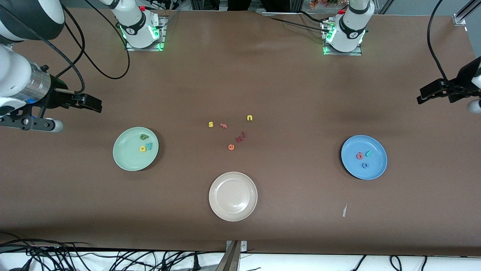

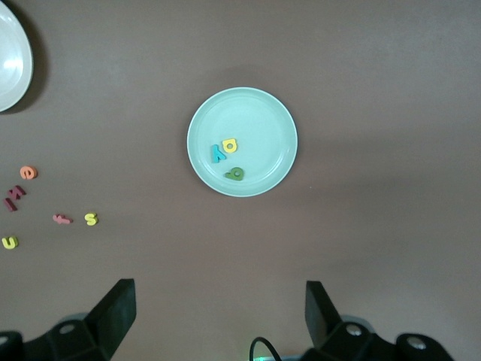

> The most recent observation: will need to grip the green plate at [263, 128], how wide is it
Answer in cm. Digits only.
19.9
